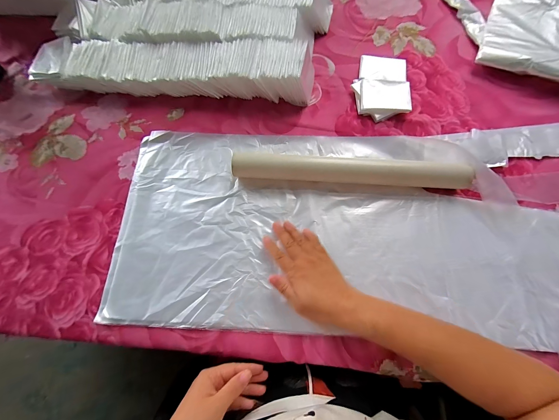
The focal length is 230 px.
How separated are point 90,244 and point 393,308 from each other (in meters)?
0.44

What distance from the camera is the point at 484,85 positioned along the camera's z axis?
420 mm

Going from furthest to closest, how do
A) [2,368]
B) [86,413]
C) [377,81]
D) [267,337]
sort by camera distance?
[2,368]
[86,413]
[377,81]
[267,337]

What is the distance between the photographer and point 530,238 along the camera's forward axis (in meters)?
0.34

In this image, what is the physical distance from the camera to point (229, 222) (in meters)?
0.37

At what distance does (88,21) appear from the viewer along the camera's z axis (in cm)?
44.8

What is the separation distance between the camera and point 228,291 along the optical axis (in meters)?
0.34

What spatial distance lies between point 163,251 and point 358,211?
30.6cm

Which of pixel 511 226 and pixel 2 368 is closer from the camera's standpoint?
pixel 511 226

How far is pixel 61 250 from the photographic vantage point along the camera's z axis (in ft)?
1.20

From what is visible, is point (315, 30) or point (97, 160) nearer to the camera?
point (97, 160)

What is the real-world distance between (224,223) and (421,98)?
0.41 meters

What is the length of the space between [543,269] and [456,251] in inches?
4.32

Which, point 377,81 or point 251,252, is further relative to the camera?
point 377,81

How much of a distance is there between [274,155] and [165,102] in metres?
0.25

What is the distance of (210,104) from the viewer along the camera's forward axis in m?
0.44

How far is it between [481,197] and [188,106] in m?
0.51

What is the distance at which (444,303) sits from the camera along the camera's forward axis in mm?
322

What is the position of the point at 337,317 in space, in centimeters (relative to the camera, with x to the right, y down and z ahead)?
(6.8, 12.6, 27.6)

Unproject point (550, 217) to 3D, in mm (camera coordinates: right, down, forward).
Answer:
(396, 10, 343)

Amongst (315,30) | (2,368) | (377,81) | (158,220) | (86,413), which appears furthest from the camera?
(2,368)

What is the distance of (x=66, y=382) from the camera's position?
810 millimetres

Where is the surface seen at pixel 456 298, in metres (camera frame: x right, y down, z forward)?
(0.243, 0.121, 0.322)
